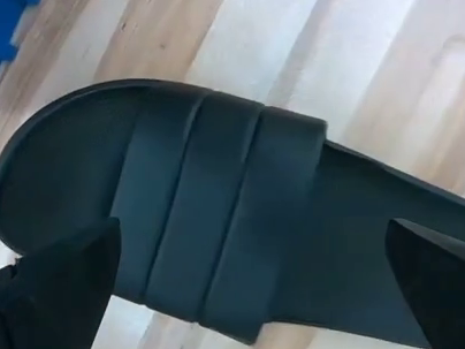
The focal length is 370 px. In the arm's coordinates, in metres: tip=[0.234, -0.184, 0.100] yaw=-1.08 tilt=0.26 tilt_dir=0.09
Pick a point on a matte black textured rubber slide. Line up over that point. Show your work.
Matte black textured rubber slide: pixel (253, 206)
Where the gripper would land: (237, 206)
Gap right in the image ~ 0.007 m
Gap up in the image ~ 0.000 m
Image right, in the arm's axes = (cos(yaw), sin(yaw)) = (cos(-1.08), sin(-1.08)) = (0.471, -0.882)
Image up, in the arm's axes = (-sin(yaw), cos(yaw)) = (0.882, 0.471)
Move = gap right * image right + gap up * image up = 0.007 * (0.471, -0.882) + 0.000 * (0.882, 0.471) = (0.003, -0.006) m
New position = tip + move = (0.234, -0.184) + (0.003, -0.006) = (0.237, -0.190) m
Length of the move = sqrt(0.003**2 + (-0.006)**2) = 0.007 m
Already lined up (within 0.02 m)? 0.007 < 0.02, so yes
